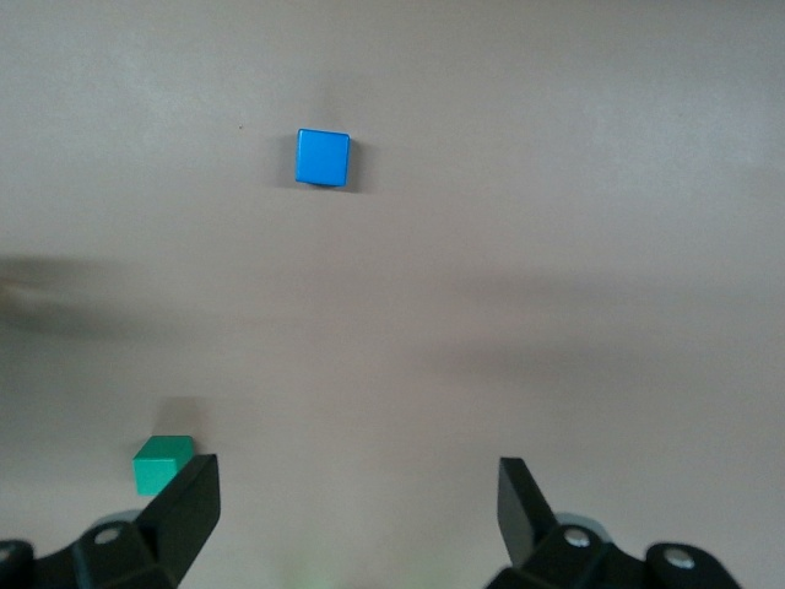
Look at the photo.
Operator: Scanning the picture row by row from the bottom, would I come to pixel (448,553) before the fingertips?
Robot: yes
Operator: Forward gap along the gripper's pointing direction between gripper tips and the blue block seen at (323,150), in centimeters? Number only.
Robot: 31.4
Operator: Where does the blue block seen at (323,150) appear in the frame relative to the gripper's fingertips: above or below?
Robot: above
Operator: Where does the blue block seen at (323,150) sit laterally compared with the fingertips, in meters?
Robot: 0.056 to the left
